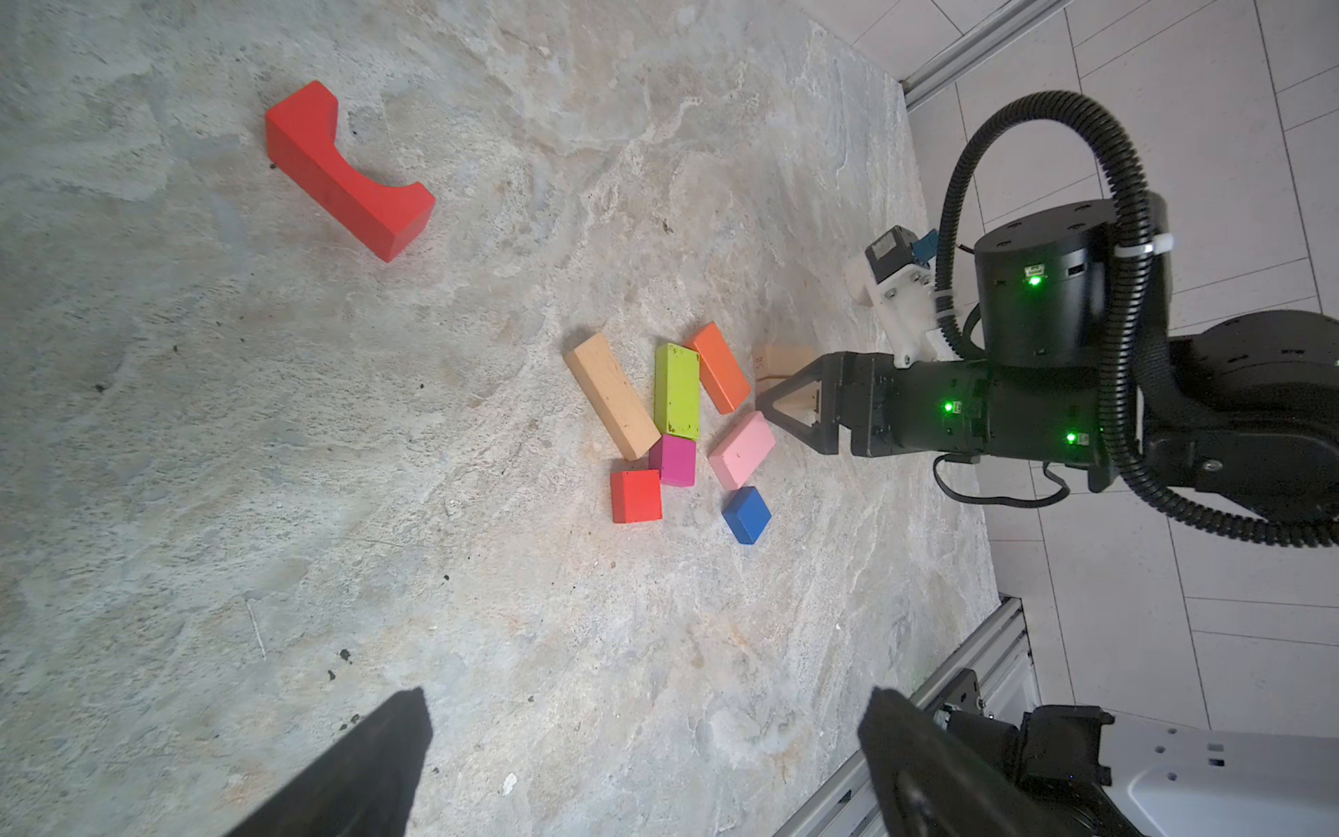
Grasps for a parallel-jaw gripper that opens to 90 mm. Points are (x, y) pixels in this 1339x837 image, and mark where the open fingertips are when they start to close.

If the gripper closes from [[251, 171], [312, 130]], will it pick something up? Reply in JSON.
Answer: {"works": false, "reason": "finger_hits_object"}

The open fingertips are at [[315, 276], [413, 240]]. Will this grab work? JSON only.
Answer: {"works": false, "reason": "finger_hits_object"}

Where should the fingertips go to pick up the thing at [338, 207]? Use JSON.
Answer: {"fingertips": [[246, 113], [432, 265]]}

